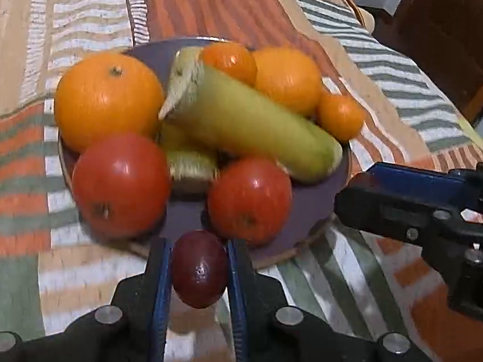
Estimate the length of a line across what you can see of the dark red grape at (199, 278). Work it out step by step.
Physical size ≈ 2.7 cm
Endpoints: (199, 230), (199, 309)
Size in pixels = 309 - 230 = 79 px
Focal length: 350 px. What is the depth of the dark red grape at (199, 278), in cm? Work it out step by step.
Distance from the camera = focal length * physical size / size in pixels = 350 * 2.7 / 79 = 12.0 cm
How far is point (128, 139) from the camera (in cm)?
15.9
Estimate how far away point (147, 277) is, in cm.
9.5
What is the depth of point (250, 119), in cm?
17.7
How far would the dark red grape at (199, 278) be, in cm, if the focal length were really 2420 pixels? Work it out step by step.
Distance from the camera = focal length * physical size / size in pixels = 2420 * 2.7 / 79 = 82.7 cm
